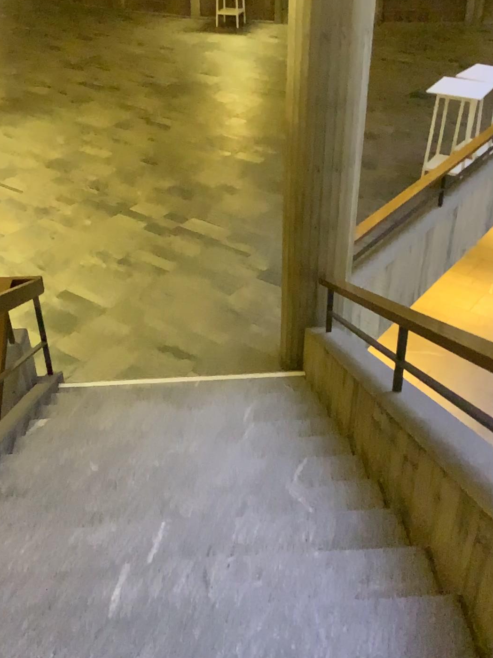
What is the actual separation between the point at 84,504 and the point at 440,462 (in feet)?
5.42

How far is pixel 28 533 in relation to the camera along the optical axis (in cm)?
312

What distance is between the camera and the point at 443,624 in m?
2.34

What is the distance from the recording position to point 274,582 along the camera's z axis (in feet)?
8.71

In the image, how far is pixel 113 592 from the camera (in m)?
2.59

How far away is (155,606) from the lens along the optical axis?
8.15 feet

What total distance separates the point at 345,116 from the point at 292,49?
1.75 feet

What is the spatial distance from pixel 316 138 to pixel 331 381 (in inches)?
62.6

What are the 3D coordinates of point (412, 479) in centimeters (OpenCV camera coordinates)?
(65, 59, 294)

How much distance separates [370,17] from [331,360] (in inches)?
83.5

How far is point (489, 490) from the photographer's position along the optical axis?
2211 millimetres

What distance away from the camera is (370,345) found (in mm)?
4228

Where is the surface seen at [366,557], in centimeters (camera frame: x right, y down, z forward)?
(45, 86, 284)

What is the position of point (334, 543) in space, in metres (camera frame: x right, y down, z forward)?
(0.35, 0.85, 2.97)

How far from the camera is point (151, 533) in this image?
310cm

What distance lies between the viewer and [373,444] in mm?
3609
